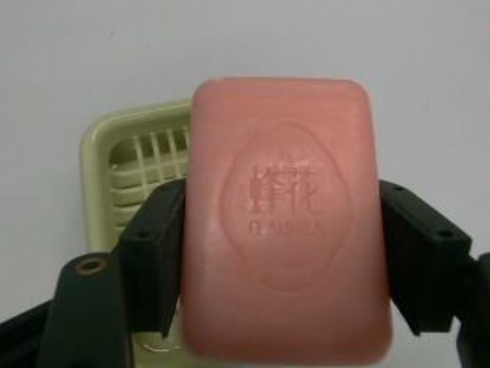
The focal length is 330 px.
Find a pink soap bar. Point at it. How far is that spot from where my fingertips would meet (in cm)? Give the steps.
Where the fingertips would meet: pixel (270, 206), depth ≈ 11.4 cm
Pink soap bar: pixel (285, 304), depth ≈ 7.7 cm
Ahead = object depth - fingertip depth = 7.7 - 11.4 = -3.7 cm
Right of the fingertips ≈ 0.0 cm
Down from the fingertips ≈ 2.0 cm
Distance = sqrt(ahead^2 + right^2 + down^2) = sqrt((-3.7)^2 + 0.0^2 + 2.0^2) = 4.2 cm
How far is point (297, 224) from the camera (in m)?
0.08
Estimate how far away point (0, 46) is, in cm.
21.3
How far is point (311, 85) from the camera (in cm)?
9.1
